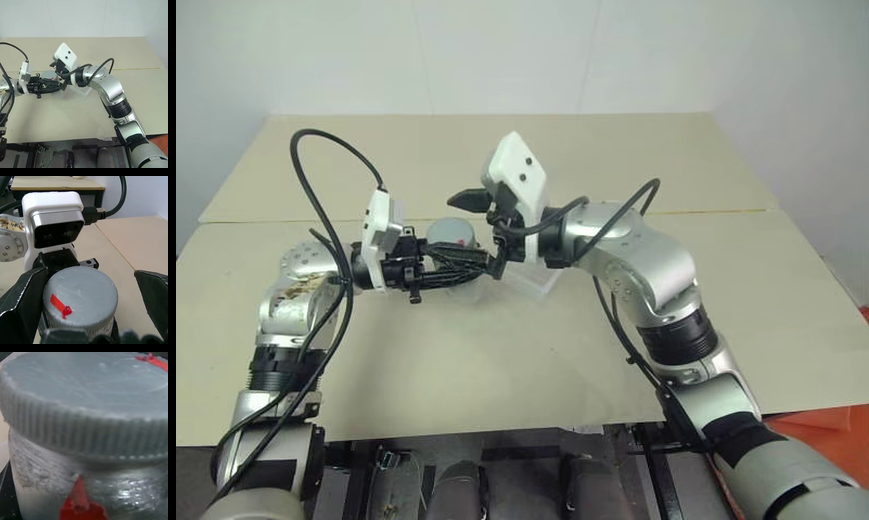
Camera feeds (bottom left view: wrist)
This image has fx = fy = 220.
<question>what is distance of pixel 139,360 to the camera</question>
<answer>3 in.</answer>
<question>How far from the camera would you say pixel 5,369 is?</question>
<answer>2 in.</answer>
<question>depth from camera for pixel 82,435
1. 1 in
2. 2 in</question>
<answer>2</answer>
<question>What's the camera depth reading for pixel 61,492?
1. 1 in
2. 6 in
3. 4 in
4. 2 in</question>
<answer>4</answer>
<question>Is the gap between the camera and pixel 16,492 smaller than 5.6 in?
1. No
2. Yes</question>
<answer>2</answer>
